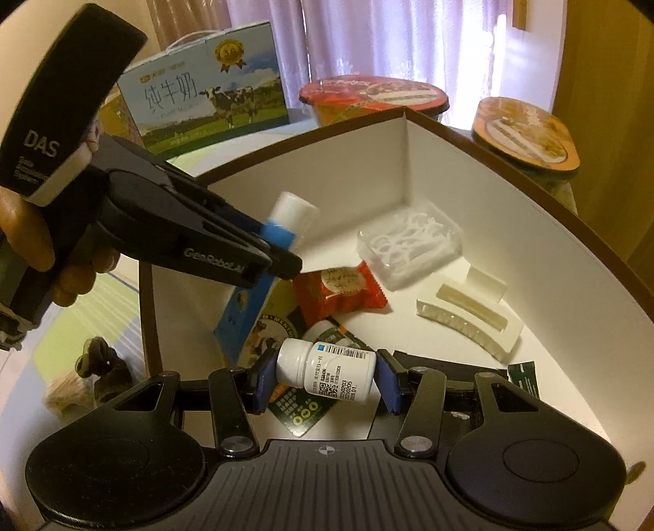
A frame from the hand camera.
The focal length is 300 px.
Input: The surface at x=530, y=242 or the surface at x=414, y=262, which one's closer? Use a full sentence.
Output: The nearer to the camera, of the surface at x=414, y=262 and the surface at x=530, y=242, is the surface at x=530, y=242.
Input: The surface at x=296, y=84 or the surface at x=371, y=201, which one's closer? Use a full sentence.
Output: The nearer to the camera, of the surface at x=371, y=201 and the surface at x=296, y=84, is the surface at x=371, y=201.
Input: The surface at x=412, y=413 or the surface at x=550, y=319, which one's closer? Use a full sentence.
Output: The nearer to the camera, of the surface at x=550, y=319 and the surface at x=412, y=413, is the surface at x=412, y=413.
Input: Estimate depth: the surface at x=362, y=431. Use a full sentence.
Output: Looking through the camera, the surface at x=362, y=431 is about 192mm away.
